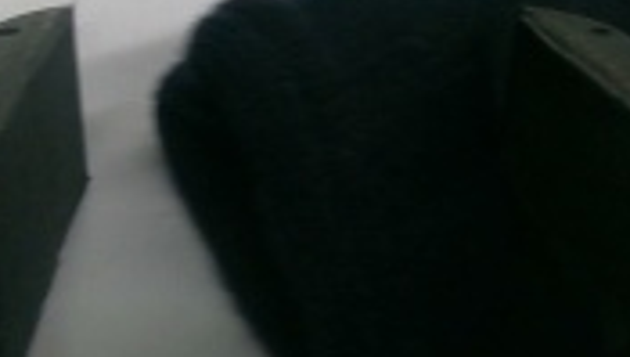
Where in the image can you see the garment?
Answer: column 358, row 135
